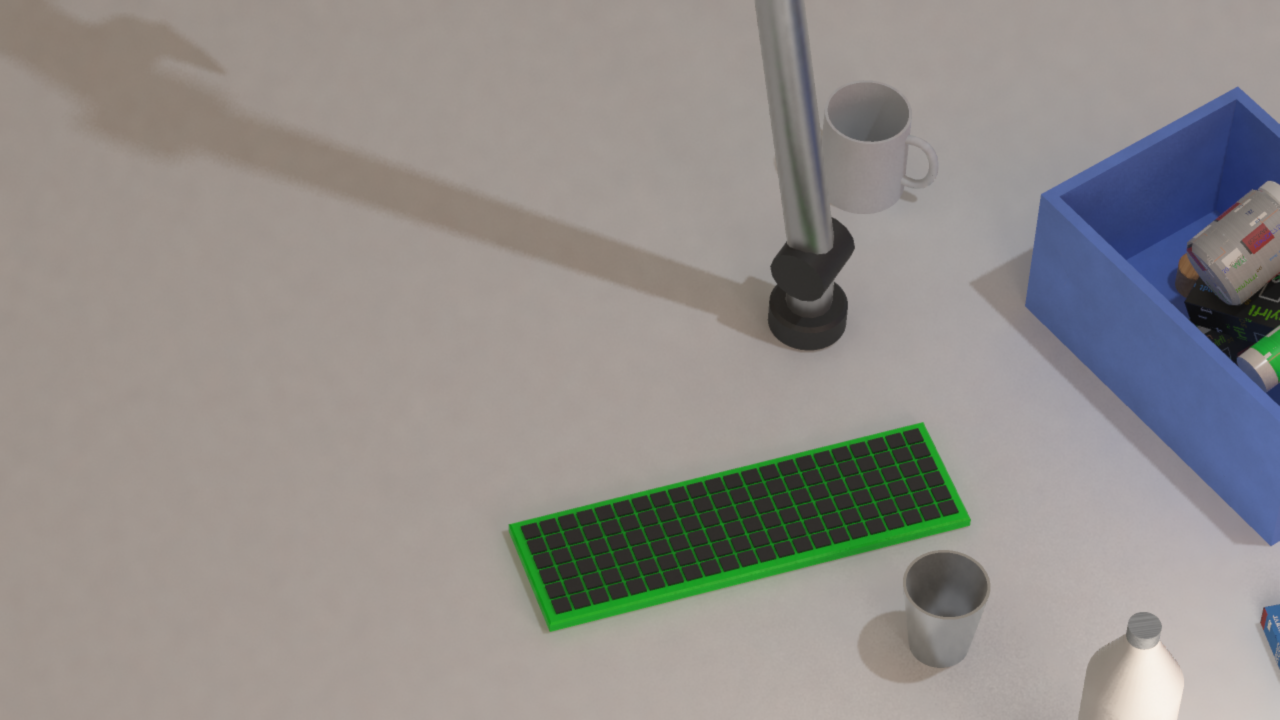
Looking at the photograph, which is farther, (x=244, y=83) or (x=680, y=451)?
(x=244, y=83)

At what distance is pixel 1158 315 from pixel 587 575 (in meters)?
0.613

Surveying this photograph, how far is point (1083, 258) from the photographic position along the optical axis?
15.296ft

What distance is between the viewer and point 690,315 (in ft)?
15.690

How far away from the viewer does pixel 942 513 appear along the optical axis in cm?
460.5

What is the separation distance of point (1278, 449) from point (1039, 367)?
0.324 meters

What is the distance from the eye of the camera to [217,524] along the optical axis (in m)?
4.588

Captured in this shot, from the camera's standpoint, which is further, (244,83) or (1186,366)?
(244,83)

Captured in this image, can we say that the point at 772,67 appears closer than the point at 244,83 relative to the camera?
Yes

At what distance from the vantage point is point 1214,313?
4665 mm

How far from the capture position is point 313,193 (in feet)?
15.993

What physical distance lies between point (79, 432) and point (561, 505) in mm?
485

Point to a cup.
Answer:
[943,605]

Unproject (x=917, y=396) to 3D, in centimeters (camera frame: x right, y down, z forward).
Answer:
(27.9, 3.7, 472.2)

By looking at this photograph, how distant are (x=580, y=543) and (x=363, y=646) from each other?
239mm

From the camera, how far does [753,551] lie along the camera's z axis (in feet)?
14.980

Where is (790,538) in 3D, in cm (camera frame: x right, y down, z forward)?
(14.7, 17.4, 458.2)

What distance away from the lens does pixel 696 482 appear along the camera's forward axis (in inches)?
182.02
